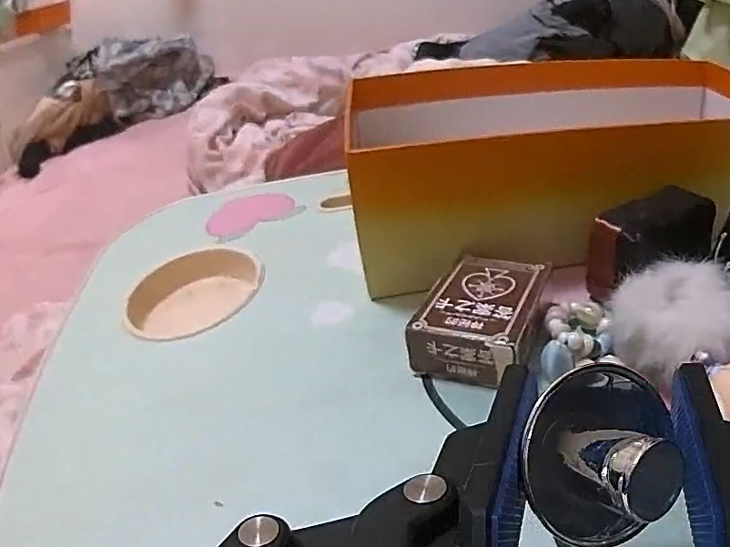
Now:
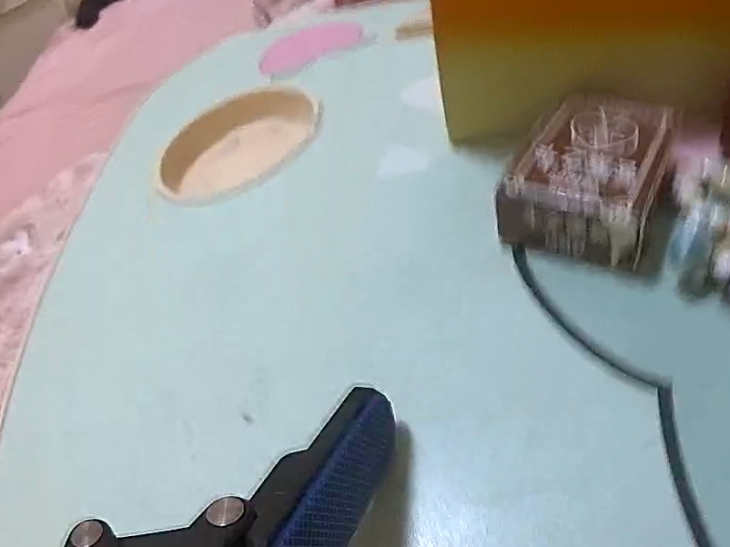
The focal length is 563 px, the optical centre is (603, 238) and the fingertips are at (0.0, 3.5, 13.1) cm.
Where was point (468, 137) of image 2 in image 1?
[383, 295]
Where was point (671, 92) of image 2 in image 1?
[548, 240]
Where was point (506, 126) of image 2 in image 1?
[413, 285]
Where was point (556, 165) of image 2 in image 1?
[451, 311]
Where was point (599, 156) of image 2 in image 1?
[483, 304]
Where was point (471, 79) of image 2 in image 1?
[385, 243]
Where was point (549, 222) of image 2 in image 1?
[447, 351]
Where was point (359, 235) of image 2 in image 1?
[299, 367]
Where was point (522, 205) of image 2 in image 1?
[425, 338]
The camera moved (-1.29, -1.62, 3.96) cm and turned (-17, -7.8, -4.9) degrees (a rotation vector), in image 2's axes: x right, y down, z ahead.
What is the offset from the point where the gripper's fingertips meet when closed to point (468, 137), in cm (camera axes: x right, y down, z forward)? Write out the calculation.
In image 1: (383, 295)
Lens distortion: too large to triangulate
Depth by eye ≈ 18.4 cm
Right of the camera ≈ -4.6 cm
Down from the camera ≈ -3.4 cm
From the fingertips = (right, down, depth) - fingertips = (-4.6, -3.4, 18.4) - (0.0, 3.5, 13.1) = (-4.6, -6.9, 5.3) cm
Would closing now pinch that exact spot? no
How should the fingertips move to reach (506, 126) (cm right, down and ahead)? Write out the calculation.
In image 1: (413, 285)
Lens distortion: too large to triangulate
Depth by eye ≈ 18.4 cm
Right of the camera ≈ -3.3 cm
Down from the camera ≈ -3.8 cm
From the fingertips = (right, down, depth) - fingertips = (-3.3, -3.8, 18.4) - (0.0, 3.5, 13.1) = (-3.3, -7.3, 5.3) cm
Would closing now pinch that exact spot? no
